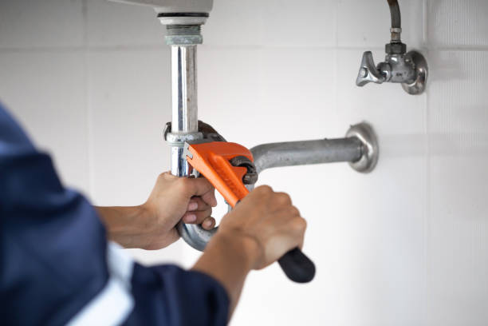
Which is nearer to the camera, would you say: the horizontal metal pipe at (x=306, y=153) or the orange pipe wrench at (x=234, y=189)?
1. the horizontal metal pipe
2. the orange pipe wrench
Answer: 2. the orange pipe wrench
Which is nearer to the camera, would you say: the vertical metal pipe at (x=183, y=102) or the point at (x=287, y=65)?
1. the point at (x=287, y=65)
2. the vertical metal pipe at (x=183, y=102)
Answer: 2. the vertical metal pipe at (x=183, y=102)
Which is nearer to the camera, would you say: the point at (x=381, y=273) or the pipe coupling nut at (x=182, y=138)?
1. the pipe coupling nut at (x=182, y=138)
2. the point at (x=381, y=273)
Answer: 1. the pipe coupling nut at (x=182, y=138)
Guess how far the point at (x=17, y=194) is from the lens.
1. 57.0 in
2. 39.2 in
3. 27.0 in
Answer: 3. 27.0 in
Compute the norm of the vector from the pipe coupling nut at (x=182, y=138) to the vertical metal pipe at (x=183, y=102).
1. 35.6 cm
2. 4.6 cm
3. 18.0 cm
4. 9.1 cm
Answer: 2. 4.6 cm
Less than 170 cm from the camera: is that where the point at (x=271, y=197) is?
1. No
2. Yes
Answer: 2. Yes
